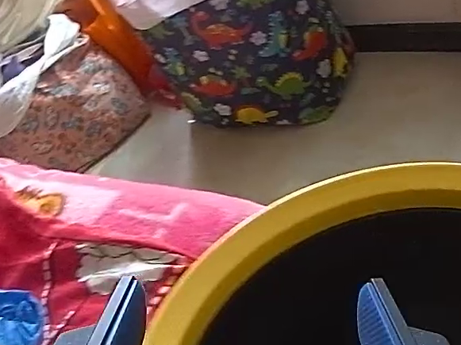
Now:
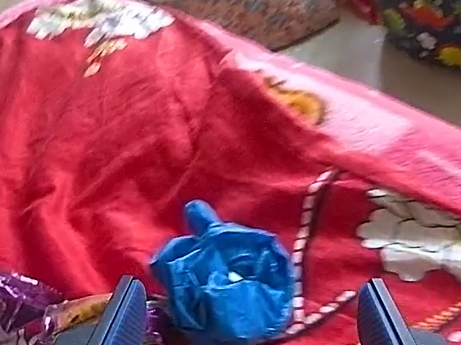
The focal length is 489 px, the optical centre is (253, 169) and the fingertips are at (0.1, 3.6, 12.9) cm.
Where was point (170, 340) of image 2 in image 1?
out of view
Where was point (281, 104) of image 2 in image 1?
[29, 207]
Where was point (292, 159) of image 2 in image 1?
[35, 241]
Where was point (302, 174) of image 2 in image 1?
[42, 248]
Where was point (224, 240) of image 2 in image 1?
out of view
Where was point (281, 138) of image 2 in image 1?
[27, 229]
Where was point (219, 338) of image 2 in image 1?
out of view
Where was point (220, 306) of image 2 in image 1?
out of view
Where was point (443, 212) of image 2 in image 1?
[123, 246]
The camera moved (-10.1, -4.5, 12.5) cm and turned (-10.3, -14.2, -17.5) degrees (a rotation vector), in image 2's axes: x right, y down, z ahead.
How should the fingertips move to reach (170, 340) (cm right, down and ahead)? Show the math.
Same point in image 1: out of view, so can't triangulate
Depth by eye ~ 19.7 cm
Right of the camera ~ -3.5 cm
Down from the camera ~ 7.3 cm
Offset = (right, down, depth) - fingertips = (-3.5, 7.3, 19.7) - (0.1, 3.6, 12.9) = (-3.6, 3.7, 6.8) cm
Between the fingers? no
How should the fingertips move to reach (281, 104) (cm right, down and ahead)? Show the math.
Same point in image 1: (29, 207)
Lens distortion: too large to triangulate
Depth by eye ~ 28.2 cm
Right of the camera = (x - centre x) * depth / focal length = (281 - 253) * 28.2 / 489 = 1.6 cm
Down from the camera = (y - centre y) * depth / focal length = (104 - 169) * 28.2 / 489 = -3.7 cm
Offset = (right, down, depth) - fingertips = (1.6, -3.7, 28.2) - (0.1, 3.6, 12.9) = (1.5, -7.3, 15.3) cm
Between the fingers? no
